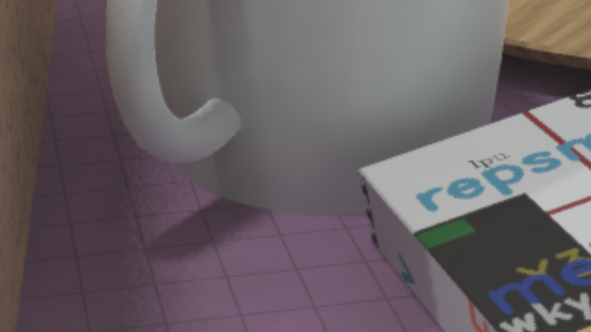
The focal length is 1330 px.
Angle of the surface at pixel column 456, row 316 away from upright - 12°
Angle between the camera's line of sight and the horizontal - 26°
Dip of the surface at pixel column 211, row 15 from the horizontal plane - 88°
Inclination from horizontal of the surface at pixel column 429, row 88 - 87°
